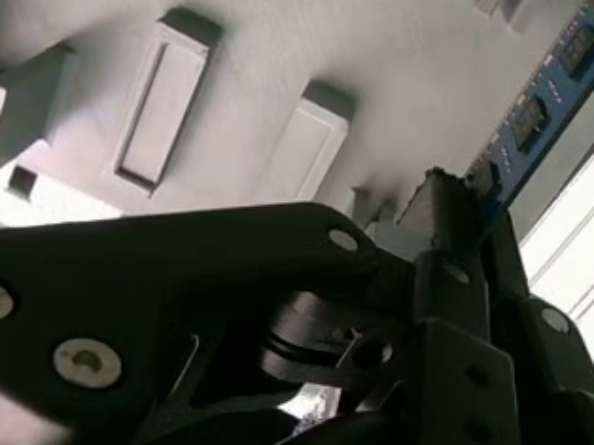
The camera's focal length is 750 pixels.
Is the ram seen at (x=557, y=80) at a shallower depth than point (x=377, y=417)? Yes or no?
No.
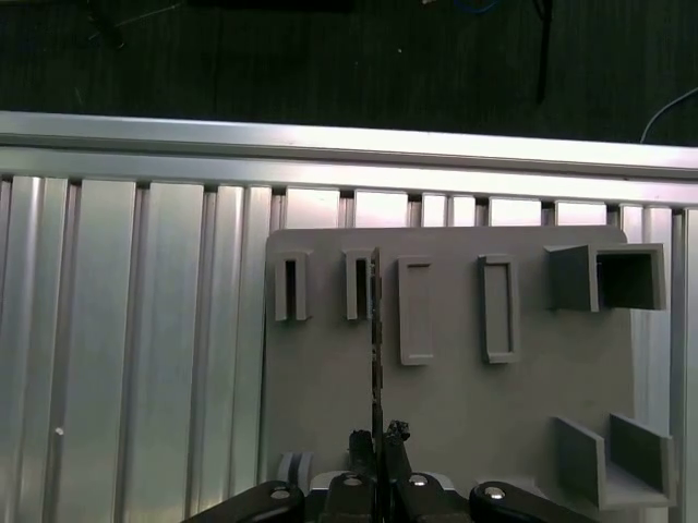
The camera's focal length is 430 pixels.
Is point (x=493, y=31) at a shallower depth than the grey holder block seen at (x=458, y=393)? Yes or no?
No.
